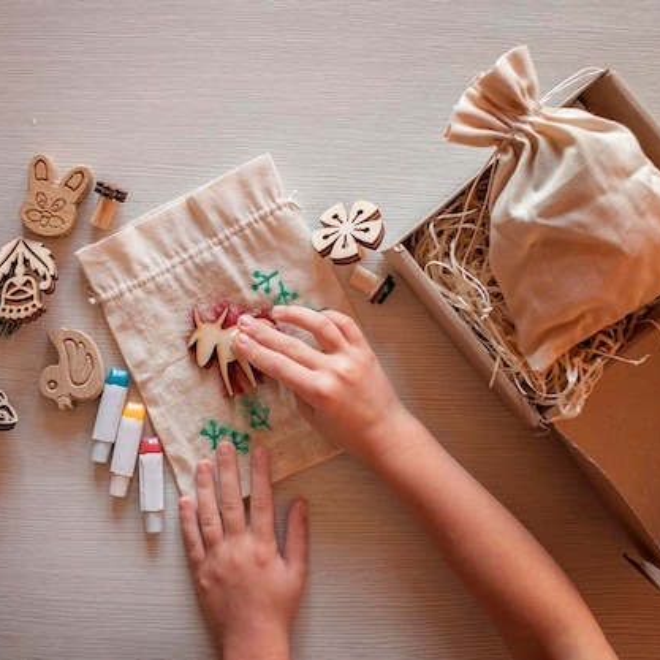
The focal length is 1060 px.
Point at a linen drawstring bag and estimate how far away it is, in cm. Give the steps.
Pixel: (212, 288)
Edge pixels: (206, 187), (244, 494)
Span in the image = √((244 − 206)² + (494 − 187)²) = 309 px
Physical span ≈ 20.9 cm
Depth = focal length × physical span ÷ span in the image = 1060 × 20.9 ÷ 309 = 71.7 cm
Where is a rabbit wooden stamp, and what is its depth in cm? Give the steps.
Pixel: (53, 197)
Edge pixels: (38, 233), (78, 165)
Span in the image = √((78 − 38)² + (233 − 165)²) = 79 px
Physical span ≈ 5.3 cm
Depth = focal length × physical span ÷ span in the image = 1060 × 5.3 ÷ 79 = 71.1 cm
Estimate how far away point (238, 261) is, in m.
0.717
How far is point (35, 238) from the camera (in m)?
0.727
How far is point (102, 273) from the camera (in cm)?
71.6
